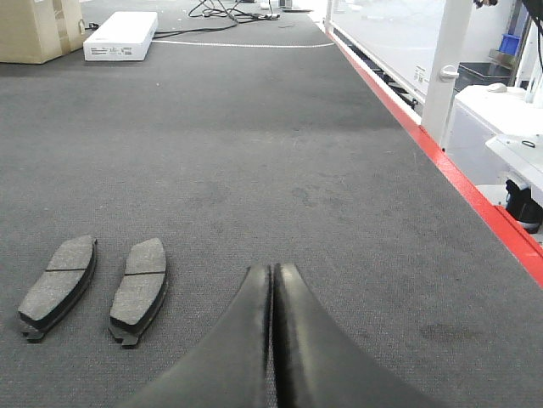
How far into the scene is the spot at pixel (202, 335), counting from the camera?
32.3 cm
Tell me how far into the scene the spot at pixel (131, 186) sits, measured from the camera.
50.2 cm
What's the front-to-back distance from the spot at pixel (33, 289) to the spot at pixel (417, 151), relative to the camera?
29.2 cm
How far off is the spot at pixel (530, 373) from whoever took this picture?
29.2 cm
